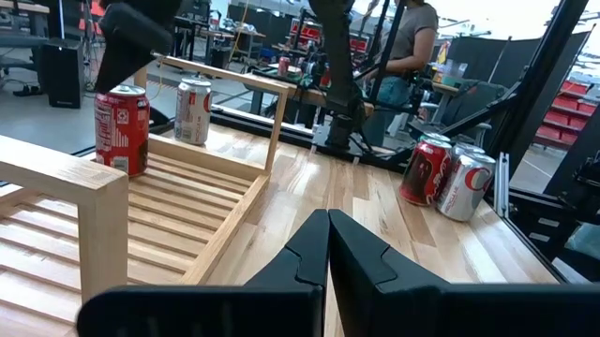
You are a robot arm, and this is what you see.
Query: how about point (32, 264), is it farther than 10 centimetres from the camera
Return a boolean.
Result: True
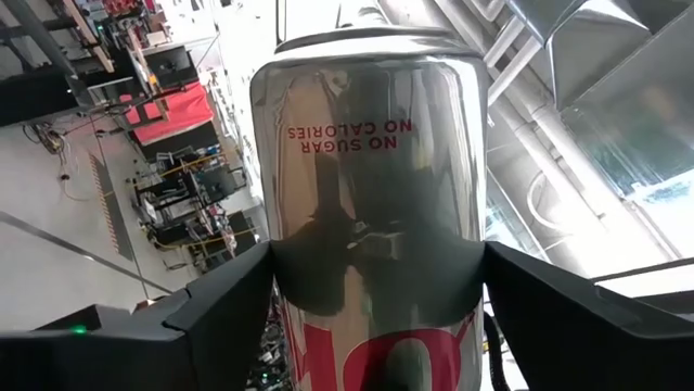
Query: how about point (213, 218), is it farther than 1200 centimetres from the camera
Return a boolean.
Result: False
